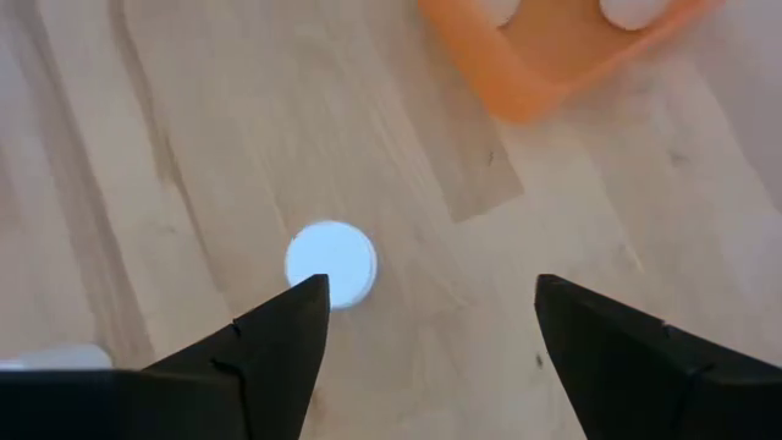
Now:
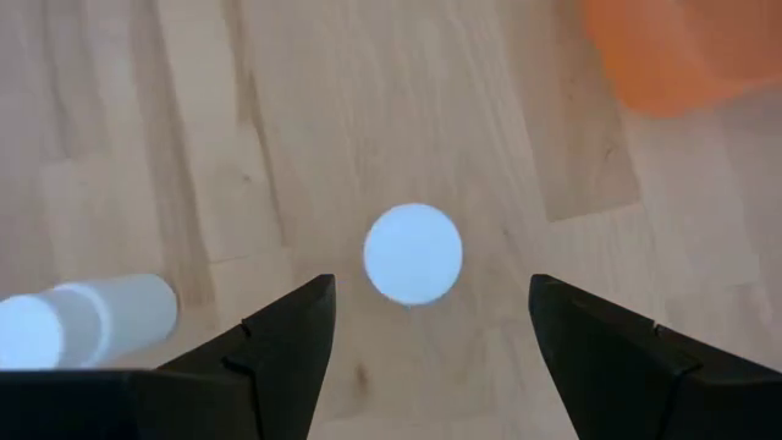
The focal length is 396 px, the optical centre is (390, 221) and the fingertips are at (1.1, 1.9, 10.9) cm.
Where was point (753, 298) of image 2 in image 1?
[627, 256]
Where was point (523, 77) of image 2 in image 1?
[409, 101]
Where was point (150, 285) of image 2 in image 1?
[84, 354]
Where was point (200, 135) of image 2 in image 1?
[120, 197]
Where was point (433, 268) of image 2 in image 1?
[346, 269]
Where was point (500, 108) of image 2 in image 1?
[394, 130]
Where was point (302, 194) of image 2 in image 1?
[228, 237]
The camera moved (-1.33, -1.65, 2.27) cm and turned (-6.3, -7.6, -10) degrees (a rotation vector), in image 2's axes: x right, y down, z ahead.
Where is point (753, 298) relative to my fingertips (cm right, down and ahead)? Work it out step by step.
Same point in image 1: (627, 256)
Lens distortion: small
With the camera's turn undone = (627, 256) rotated by (6.3, 7.6, 10) degrees = (695, 263)
Shift in x = 695 − 753 = -58 px
Pixels from centre = 695 − 390 = 305 px
Depth = (focal length × move right − pixels from centre × move ahead) / shift = (396 × (-1.33) − 305 × 2.27) / (-58) = (-526.68 − 692.35) / (-58) = -1219.03 / (-58) = 21.0 cm
Right of the camera ≈ 19.5 cm
Down from the camera ≈ 4.2 cm
Offset = (right, down, depth) − fingertips = (19.5, 4.2, 21.0) − (1.1, 1.9, 10.9) = (18.4, 2.3, 10.1) cm
Between the fingers? no
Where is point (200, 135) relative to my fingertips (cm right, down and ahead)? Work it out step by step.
Same point in image 1: (120, 197)
Lens distortion: small
With the camera's turn undone = (120, 197) rotated by (6.3, 7.6, 10) degrees = (198, 117)
Shift in y = 117 − 135 = -18 px
Pixels from centre = 117 − 221 = -104 px
Depth = (focal length × move down − pixels from centre × move ahead) / shift = (396 × (-1.65) − (-104) × 2.27) / (-18) = (-653.4 − (-236.08)) / (-18) = -417.32 / (-18) = 23.2 cm
Right of the camera = (x − centre x) × depth / focal length = (200 − 390) × 23.2 / 396 = -11.1 cm
Down from the camera = (y − centre y) × depth / focal length = (135 − 221) × 23.2 / 396 = -5.0 cm
Offset = (right, down, depth) − fingertips = (-11.1, -5.0, 23.2) − (1.1, 1.9, 10.9) = (-12.2, -6.9, 12.3) cm
Between the fingers? no
